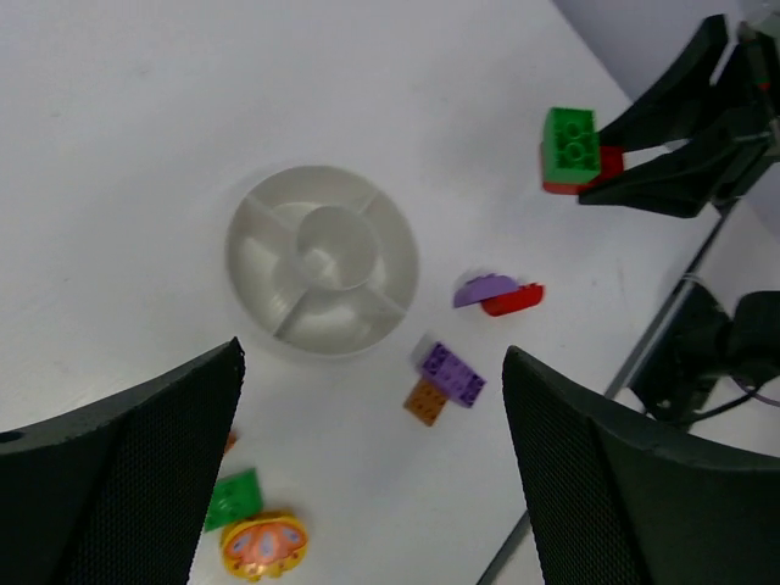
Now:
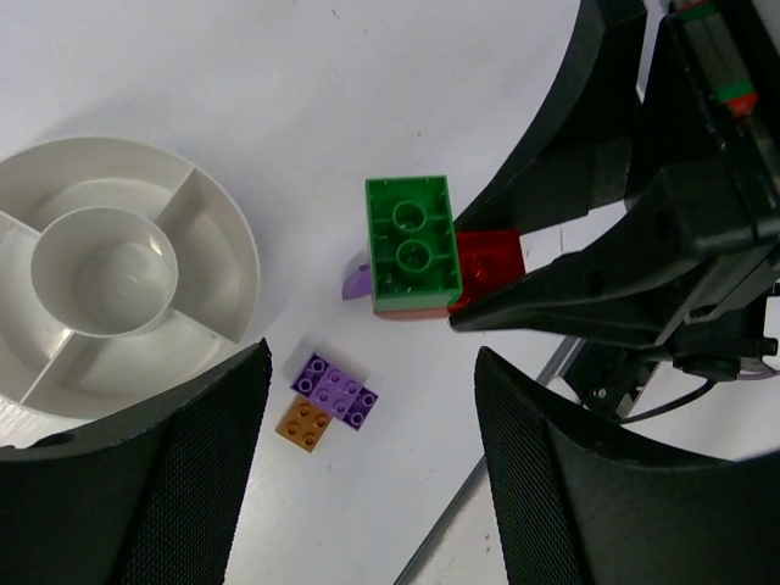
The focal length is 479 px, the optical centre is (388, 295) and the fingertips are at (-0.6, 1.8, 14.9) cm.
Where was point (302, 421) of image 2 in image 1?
[426, 399]
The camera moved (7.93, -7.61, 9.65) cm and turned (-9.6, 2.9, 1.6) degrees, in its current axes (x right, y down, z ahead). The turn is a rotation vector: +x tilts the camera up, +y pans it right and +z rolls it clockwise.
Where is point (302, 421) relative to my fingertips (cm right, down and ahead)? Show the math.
In image 1: (426, 399)
Lens distortion: small
With the camera's turn undone = (426, 399) rotated by (9.6, -2.9, -1.6) degrees = (403, 316)
Parallax in y = 316 - 421 = -105 px
Pixels from centre = 316 - 295 = 21 px
Depth = (focal length × move down - pixels from centre × move ahead) / parallax = (479 × (-7.61) - 21 × 9.65) / (-105) = (-3645.19 - 202.65) / (-105) = -3847.84 / (-105) = 36.6 cm
Right of the camera = (x - centre x) × depth / focal length = (302 - 388) × 36.6 / 479 = -6.6 cm
Down from the camera = (y - centre y) × depth / focal length = (421 - 295) × 36.6 / 479 = 9.6 cm
Offset = (right, down, depth) - fingertips = (-6.6, 9.6, 36.6) - (-0.6, 1.8, 14.9) = (-6.0, 7.8, 21.7) cm
Would the fingertips close on that exact spot? no
